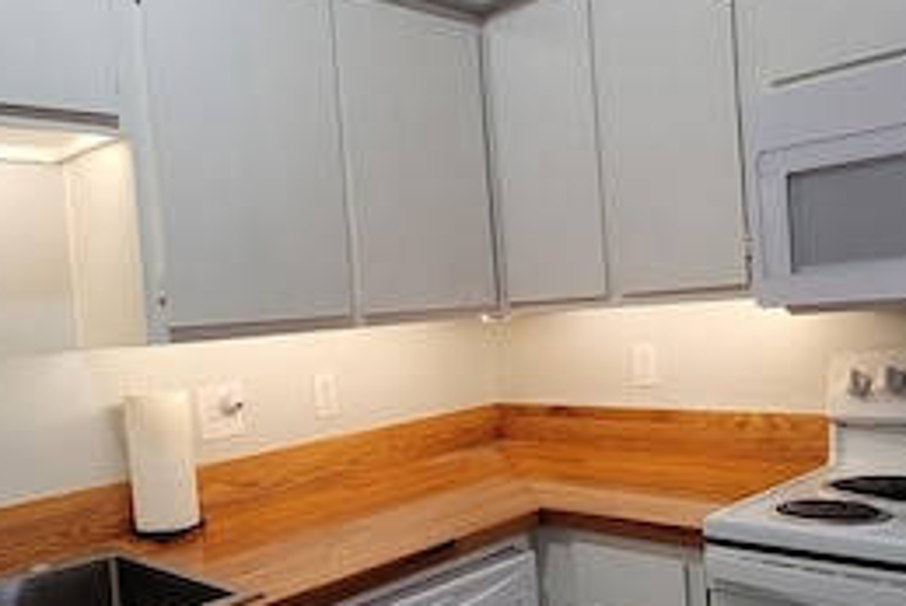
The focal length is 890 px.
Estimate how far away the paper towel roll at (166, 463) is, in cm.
181.6
